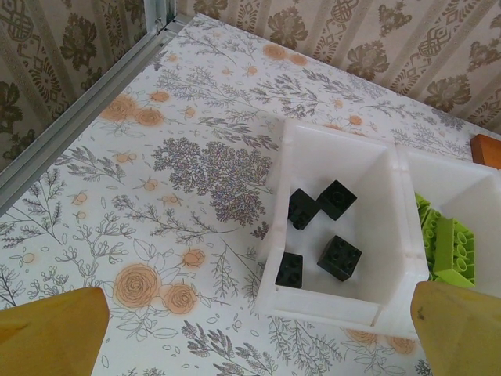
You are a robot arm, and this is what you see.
Suppose a grasp at the current spot misses the dark block at [340, 256]. Seen from the camera, which side of the empty grasp is the dark block at [340, 256] on, right or left? -> Right
Which edge of the photo, left or right, is the dark block at [340, 256] farther from? -> Left
